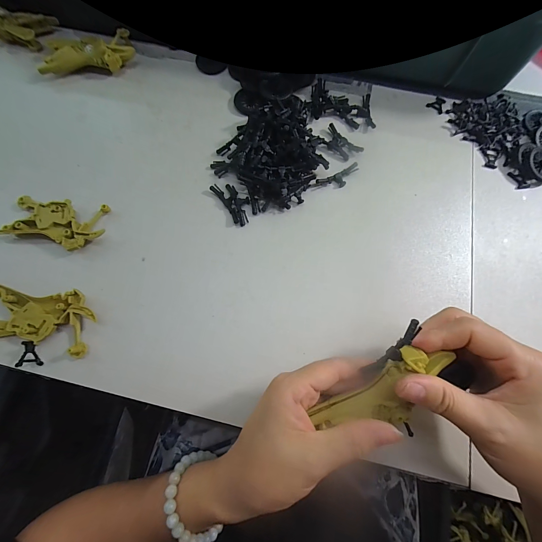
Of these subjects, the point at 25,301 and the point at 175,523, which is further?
the point at 25,301

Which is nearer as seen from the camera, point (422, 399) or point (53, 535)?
point (422, 399)

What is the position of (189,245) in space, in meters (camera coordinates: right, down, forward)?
(-0.081, -0.026, 0.268)

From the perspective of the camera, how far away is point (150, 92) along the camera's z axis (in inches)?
12.75

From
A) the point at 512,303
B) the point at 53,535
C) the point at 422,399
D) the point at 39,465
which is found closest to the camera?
the point at 422,399

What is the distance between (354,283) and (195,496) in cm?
20.4

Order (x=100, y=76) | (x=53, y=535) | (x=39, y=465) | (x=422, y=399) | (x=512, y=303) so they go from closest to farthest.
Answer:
(x=422, y=399) → (x=53, y=535) → (x=512, y=303) → (x=100, y=76) → (x=39, y=465)

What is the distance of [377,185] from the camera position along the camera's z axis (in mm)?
288

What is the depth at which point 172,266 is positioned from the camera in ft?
0.844

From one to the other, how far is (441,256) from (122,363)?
30.9cm

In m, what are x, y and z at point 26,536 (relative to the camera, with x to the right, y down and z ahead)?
(-0.188, 0.204, 0.207)

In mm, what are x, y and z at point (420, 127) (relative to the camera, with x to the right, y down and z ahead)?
(174, -167, 315)

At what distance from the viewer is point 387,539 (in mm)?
320

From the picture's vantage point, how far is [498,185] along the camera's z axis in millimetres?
291

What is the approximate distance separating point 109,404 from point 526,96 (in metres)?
0.847

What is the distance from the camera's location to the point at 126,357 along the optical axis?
0.225 metres

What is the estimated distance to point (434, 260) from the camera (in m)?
0.265

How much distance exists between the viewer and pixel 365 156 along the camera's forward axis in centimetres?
29.6

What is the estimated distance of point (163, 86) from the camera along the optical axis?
327mm

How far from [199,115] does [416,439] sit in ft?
1.242

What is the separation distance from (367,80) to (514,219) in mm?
233

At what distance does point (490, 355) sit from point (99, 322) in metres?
0.287
